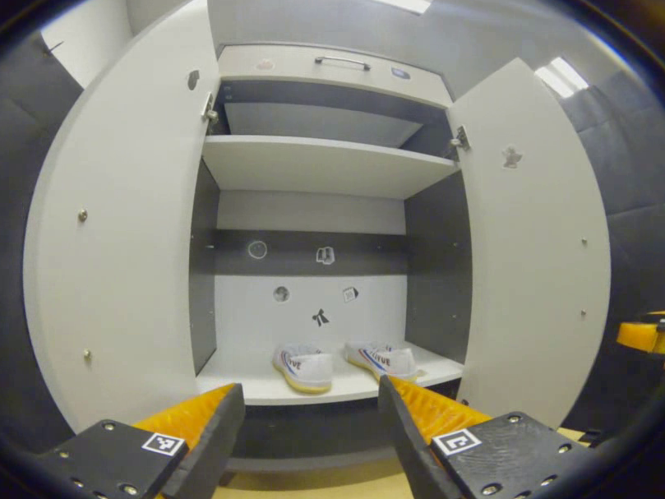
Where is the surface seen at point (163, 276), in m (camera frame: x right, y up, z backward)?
(-0.196, -0.035, -0.260)

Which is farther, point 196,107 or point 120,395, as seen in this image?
point 196,107

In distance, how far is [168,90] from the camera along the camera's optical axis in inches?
7.87

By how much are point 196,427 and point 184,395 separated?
0.278 meters

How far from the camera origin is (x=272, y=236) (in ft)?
2.159

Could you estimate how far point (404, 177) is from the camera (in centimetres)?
57.4

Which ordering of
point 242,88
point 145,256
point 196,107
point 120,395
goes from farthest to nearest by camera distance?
point 242,88, point 196,107, point 145,256, point 120,395

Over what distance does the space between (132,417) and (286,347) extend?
41.1 cm

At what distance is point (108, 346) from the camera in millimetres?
134

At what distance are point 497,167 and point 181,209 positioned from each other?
1.666ft

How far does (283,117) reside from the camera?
0.584m

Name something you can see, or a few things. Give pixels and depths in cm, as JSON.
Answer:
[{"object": "shoe cabinet", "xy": [328, 76], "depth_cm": 43.2}]

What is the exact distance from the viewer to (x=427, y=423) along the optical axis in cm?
8.7

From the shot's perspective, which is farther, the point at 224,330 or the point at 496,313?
the point at 224,330

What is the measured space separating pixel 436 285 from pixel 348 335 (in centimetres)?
28.8

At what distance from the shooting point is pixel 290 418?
56.8cm

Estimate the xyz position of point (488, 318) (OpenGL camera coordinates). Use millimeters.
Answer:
(283, -137, -399)

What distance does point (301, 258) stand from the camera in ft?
2.206
